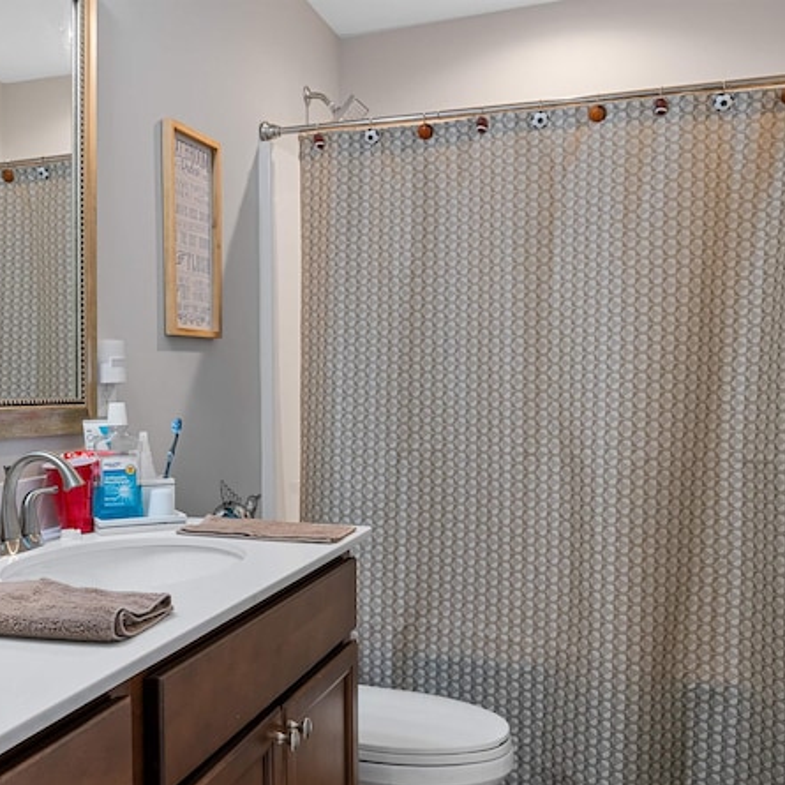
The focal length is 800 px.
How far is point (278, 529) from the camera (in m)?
1.465
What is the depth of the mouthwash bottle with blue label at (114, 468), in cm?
154.4
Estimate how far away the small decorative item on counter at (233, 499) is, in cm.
218.4
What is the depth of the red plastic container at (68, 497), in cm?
150.6
